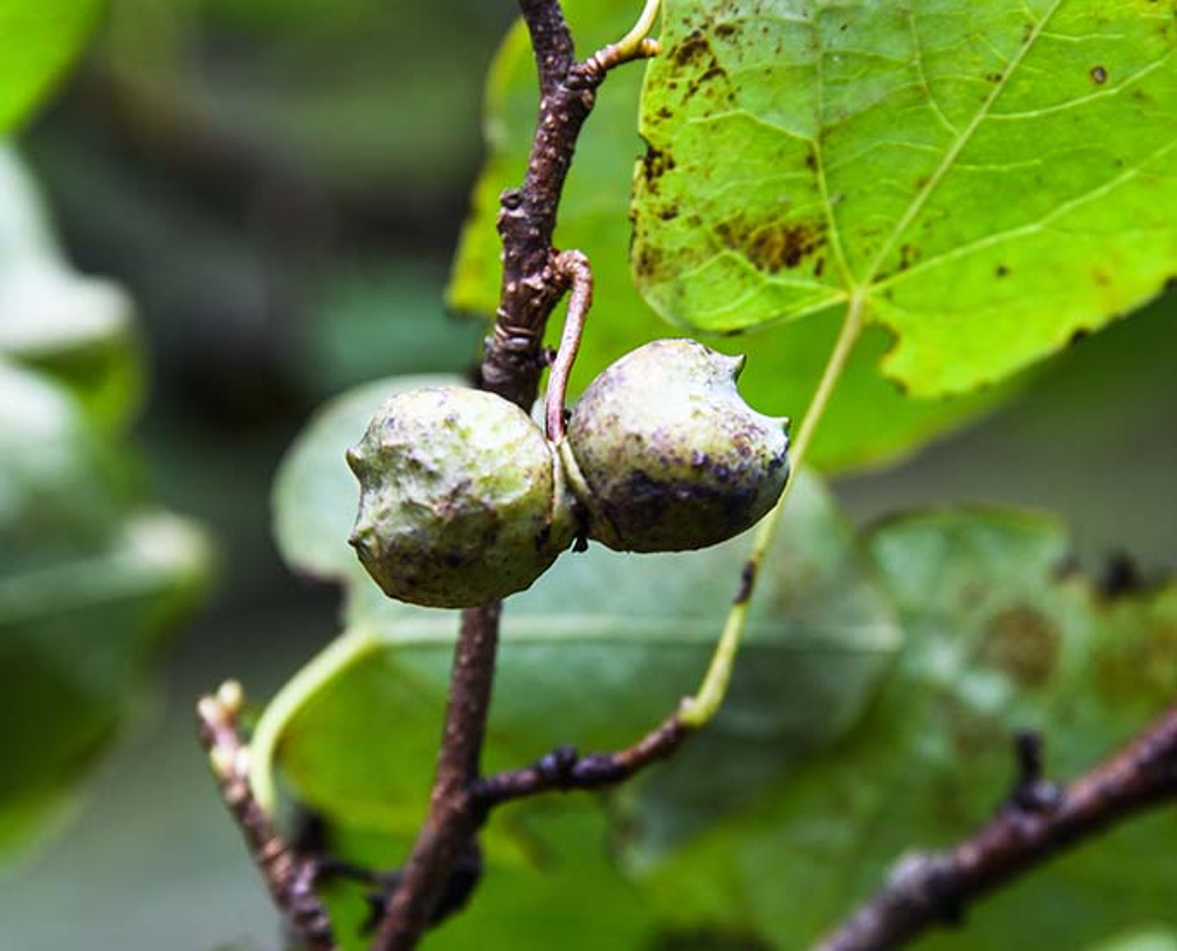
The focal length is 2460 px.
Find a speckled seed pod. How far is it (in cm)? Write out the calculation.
Pixel: (457, 498)
Endpoints: (390, 398), (521, 590)
Apparent size = √((521 - 390)² + (590 - 398)²) = 232 px
Real size ≈ 1.4 cm
Depth = focal length · real size / apparent size = 2460 · 1.4 / 232 = 14.8 cm
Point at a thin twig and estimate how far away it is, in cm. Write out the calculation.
Pixel: (447, 786)
Endpoints: (405, 948), (495, 603)
Apparent size = √((495 - 405)² + (948 - 603)²) = 357 px
Real size ≈ 2.5 cm
Depth = focal length · real size / apparent size = 2460 · 2.5 / 357 = 17.2 cm
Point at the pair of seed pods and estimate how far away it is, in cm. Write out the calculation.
Pixel: (566, 488)
Endpoints: (355, 522), (786, 426)
Apparent size = √((786 - 355)² + (522 - 426)²) = 442 px
Real size ≈ 2.6 cm
Depth = focal length · real size / apparent size = 2460 · 2.6 / 442 = 14.5 cm
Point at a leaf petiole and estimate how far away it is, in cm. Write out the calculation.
Pixel: (765, 531)
Endpoints: (693, 727), (859, 293)
Apparent size = √((859 - 693)² + (727 - 293)²) = 465 px
Real size ≈ 3.3 cm
Depth = focal length · real size / apparent size = 2460 · 3.3 / 465 = 17.5 cm
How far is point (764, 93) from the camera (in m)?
0.166
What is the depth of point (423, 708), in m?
0.202
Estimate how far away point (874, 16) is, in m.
0.164
